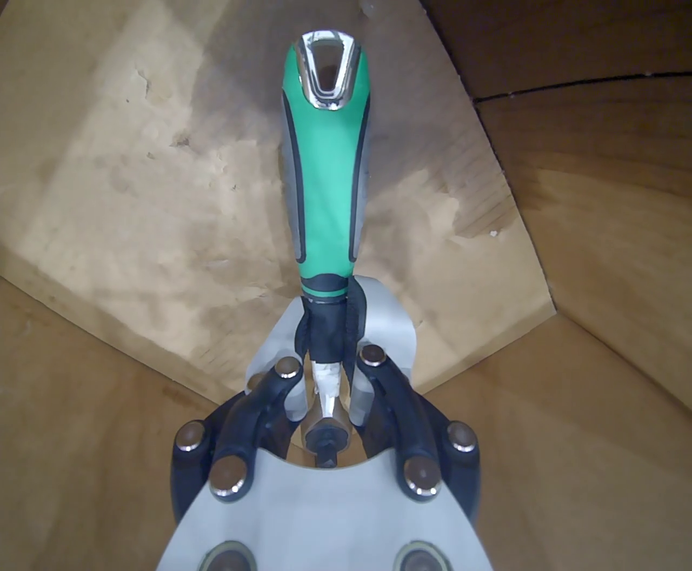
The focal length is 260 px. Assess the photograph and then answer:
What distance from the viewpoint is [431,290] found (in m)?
0.147

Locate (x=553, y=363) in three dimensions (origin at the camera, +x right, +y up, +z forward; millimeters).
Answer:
(127, -46, 153)

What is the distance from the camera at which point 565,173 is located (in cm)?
8.6

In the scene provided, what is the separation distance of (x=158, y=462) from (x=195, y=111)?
0.540 feet

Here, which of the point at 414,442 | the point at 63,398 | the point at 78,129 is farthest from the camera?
the point at 63,398

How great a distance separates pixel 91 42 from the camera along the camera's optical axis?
7.8 cm

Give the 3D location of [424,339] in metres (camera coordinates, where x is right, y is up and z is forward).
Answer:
(0.052, -0.034, 0.166)

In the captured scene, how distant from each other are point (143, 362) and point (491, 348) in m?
0.221

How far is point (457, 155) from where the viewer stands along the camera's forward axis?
0.112 m

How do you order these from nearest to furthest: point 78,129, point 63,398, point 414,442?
1. point 414,442
2. point 78,129
3. point 63,398

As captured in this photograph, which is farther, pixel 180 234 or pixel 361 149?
pixel 180 234

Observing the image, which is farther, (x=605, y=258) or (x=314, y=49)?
(x=605, y=258)

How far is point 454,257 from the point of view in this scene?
0.452 feet

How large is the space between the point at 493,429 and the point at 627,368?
0.078 m

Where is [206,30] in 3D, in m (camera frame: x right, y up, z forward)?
(-0.047, 0.088, 0.081)

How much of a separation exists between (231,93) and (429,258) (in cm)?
11.3

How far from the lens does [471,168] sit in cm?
11.5

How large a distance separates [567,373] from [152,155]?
233mm

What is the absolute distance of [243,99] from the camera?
9.3 cm

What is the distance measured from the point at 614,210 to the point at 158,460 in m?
0.221

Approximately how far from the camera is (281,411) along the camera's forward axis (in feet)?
0.257

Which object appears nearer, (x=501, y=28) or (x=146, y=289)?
(x=501, y=28)

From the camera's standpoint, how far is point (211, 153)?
101mm
